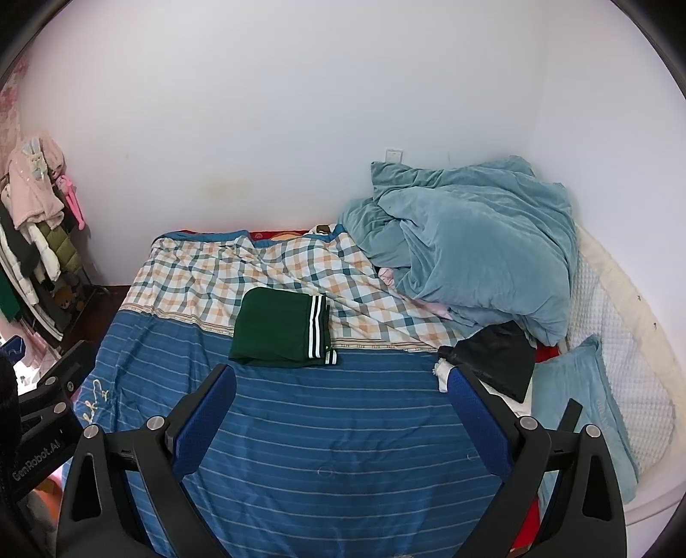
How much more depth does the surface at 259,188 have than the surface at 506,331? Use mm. 387 mm
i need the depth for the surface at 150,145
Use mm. 785 mm
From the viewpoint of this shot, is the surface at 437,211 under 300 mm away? no
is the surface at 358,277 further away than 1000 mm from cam no
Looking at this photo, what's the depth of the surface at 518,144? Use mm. 837 mm
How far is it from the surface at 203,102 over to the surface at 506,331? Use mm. 1288 mm
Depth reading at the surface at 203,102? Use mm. 713 mm
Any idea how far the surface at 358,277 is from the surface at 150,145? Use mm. 1053 mm
